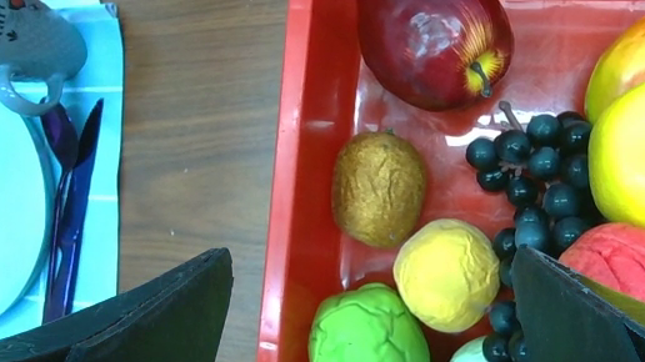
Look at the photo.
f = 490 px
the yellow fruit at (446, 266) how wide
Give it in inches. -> 2.2
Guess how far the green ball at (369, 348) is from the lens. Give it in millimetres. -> 253
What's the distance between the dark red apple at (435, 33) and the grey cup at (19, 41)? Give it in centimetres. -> 26.8
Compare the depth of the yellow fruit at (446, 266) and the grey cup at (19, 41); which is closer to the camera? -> yellow fruit
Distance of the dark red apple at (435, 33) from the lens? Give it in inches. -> 9.2
